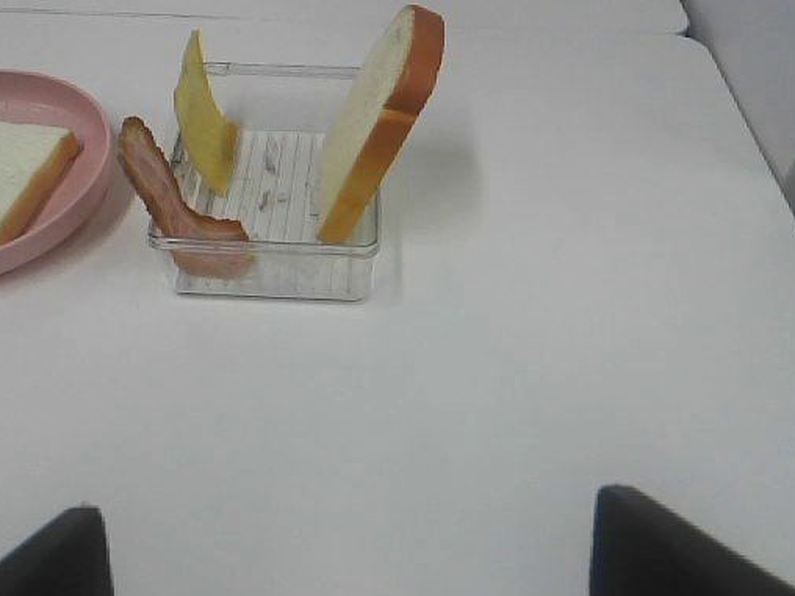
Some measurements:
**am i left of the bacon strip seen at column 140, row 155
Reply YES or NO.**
NO

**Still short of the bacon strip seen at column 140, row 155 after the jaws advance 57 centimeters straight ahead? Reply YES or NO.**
NO

